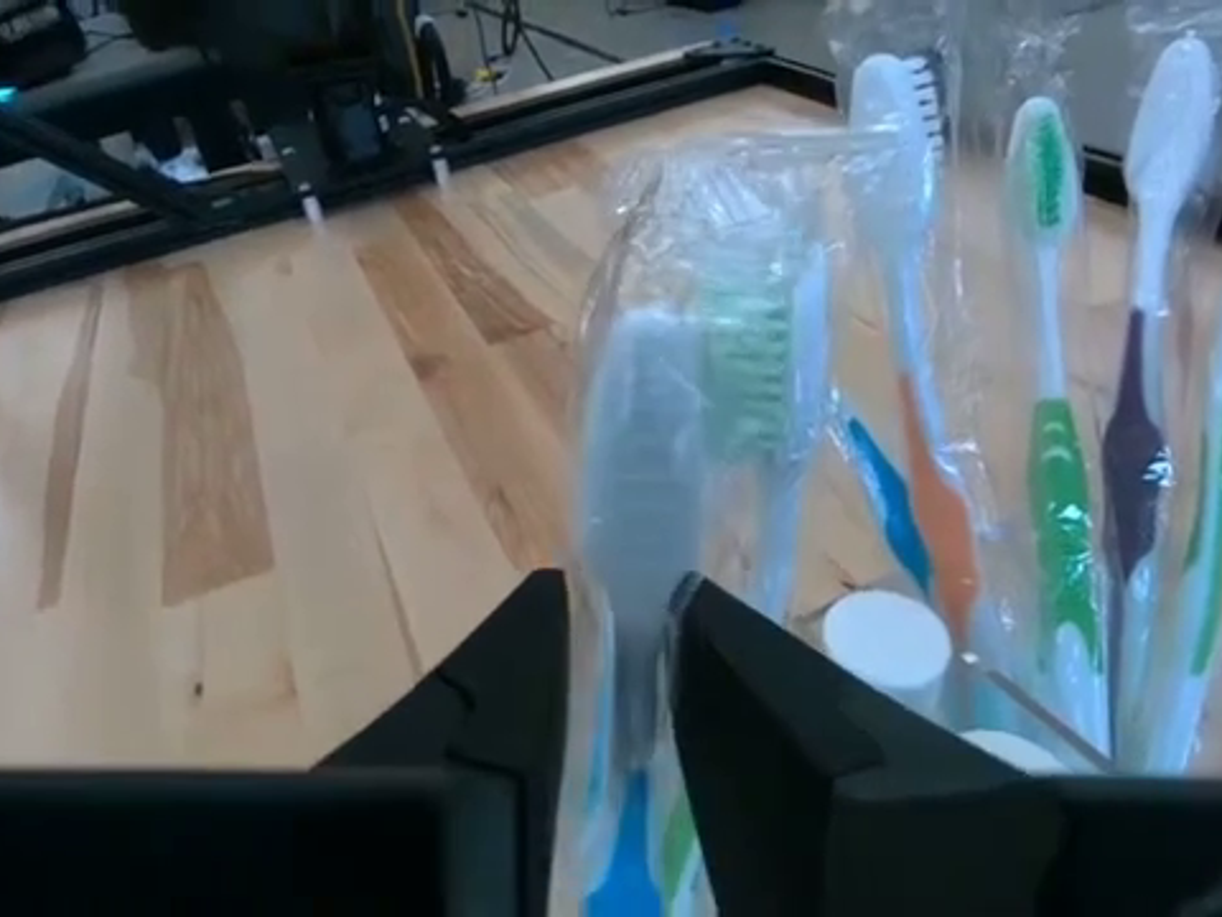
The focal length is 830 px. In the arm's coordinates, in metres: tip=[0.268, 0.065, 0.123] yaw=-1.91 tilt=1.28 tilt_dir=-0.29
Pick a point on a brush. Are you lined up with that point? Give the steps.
Brush: at (1190, 640)
Going straight down, the gripper lands at: (617, 601)
Offset right in the picture: about 0.112 m
Offset up in the picture: about 0.035 m, after correcting for the viewing angle (in raw pixels, the point is below the landing spot)
Picture right, in the arm's axes = (cos(yaw), sin(yaw)) = (cos(-1.91), sin(-1.91)) = (-0.333, -0.943)
Picture up, in the arm's axes = (-sin(yaw), cos(yaw)) = (0.943, -0.333)
Move = offset right * picture right + offset up * picture up = 0.112 * (-0.333, -0.943) + 0.035 * (0.943, -0.333) = (-0.004, -0.117) m
New position = tip + move = (0.268, 0.065) + (-0.004, -0.117) = (0.264, -0.052) m
Length of the move = sqrt((-0.004)^2 + (-0.117)^2) = 0.117 m
Lined up (within 0.02 m)? 0.117 >= 0.02, so no
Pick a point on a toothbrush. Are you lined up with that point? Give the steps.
Toothbrush: at (1042, 182)
Going straight down, the gripper lands at: (617, 601)
Offset right in the picture: about 0.099 m
Offset up in the picture: about 0.098 m
Picture right, in the arm's axes = (cos(yaw), sin(yaw)) = (cos(-1.91), sin(-1.91)) = (-0.333, -0.943)
Picture up, in the arm's axes = (-sin(yaw), cos(yaw)) = (0.943, -0.333)
Move = offset right * picture right + offset up * picture up = 0.099 * (-0.333, -0.943) + 0.098 * (0.943, -0.333) = (0.059, -0.126) m
New position = tip + move = (0.268, 0.065) + (0.059, -0.126) = (0.327, -0.061) m
Length of the move = sqrt(0.059^2 + (-0.126)^2) = 0.139 m
Lined up (within 0.02 m)? 0.139 >= 0.02, so no
